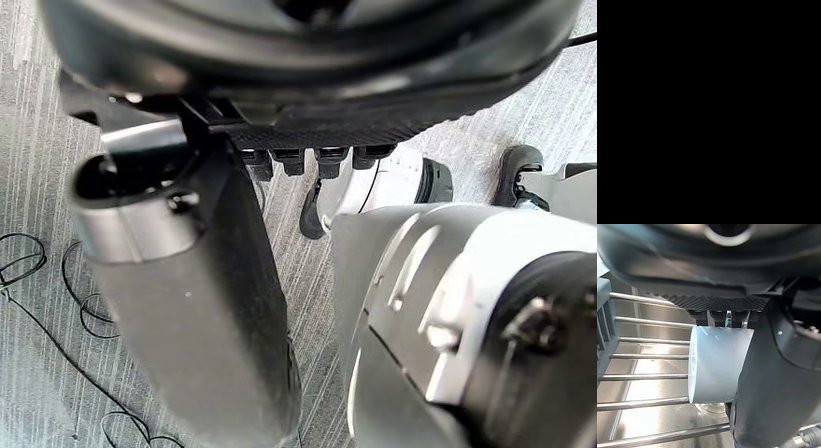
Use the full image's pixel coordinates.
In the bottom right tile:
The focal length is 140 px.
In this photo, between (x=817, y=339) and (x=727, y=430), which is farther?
(x=727, y=430)

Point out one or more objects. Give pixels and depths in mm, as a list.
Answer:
- cup (715, 369): 108 mm

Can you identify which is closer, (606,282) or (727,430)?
(727,430)

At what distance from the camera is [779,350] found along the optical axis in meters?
0.048

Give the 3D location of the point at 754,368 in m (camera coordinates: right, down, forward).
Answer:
(0.021, 0.015, 0.062)

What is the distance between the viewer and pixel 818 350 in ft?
0.134

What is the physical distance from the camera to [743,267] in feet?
0.140

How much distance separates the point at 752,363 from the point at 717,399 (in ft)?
0.215

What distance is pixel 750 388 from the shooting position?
0.066m

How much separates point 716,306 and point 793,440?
0.413 ft

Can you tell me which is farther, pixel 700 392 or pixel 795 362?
pixel 700 392

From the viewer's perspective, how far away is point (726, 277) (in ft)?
0.155

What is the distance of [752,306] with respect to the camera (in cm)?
7.9

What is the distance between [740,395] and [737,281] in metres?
0.064

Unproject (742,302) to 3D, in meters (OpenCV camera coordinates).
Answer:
(0.018, -0.018, 0.075)

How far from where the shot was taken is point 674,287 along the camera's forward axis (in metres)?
0.057

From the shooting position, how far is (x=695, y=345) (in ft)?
0.404

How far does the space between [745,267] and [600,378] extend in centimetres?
20.5
